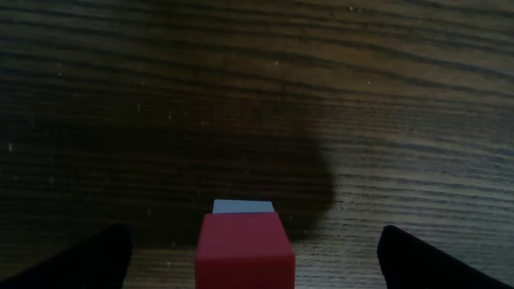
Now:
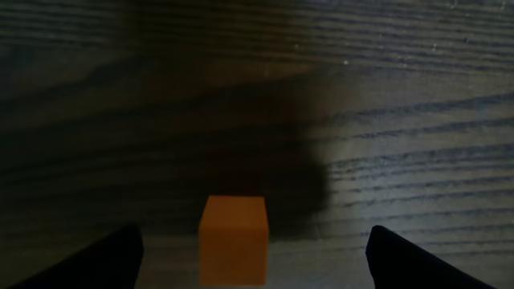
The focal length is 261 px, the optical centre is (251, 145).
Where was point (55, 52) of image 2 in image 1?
out of view
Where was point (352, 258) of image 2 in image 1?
out of view
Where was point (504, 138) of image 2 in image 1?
out of view
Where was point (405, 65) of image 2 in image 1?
out of view
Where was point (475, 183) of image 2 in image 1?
out of view
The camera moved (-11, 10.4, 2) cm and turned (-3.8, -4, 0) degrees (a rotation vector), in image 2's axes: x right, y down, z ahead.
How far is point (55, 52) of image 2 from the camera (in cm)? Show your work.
In image 1: out of view, so can't triangulate
Estimated depth: about 10.4 cm
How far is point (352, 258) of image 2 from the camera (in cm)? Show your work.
In image 1: out of view, so can't triangulate
Estimated depth: about 12.7 cm
